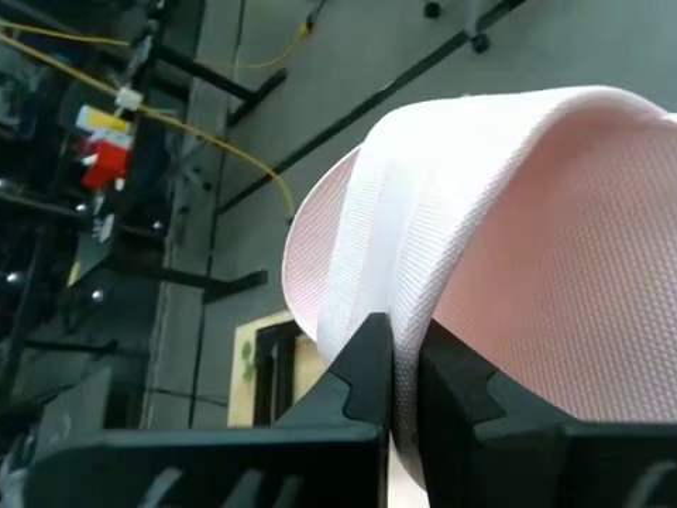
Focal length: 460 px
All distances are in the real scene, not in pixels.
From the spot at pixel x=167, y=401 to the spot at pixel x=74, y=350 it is 0.9 metres.
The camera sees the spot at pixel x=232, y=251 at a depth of 3.2 metres.
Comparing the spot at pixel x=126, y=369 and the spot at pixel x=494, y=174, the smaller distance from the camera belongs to the spot at pixel x=494, y=174.
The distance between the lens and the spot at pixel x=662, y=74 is 1.2 metres.
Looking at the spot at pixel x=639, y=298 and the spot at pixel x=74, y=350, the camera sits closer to the spot at pixel x=639, y=298.
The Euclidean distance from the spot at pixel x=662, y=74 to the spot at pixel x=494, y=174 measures 1.5 metres.
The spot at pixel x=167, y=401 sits 3.3 metres from the camera.
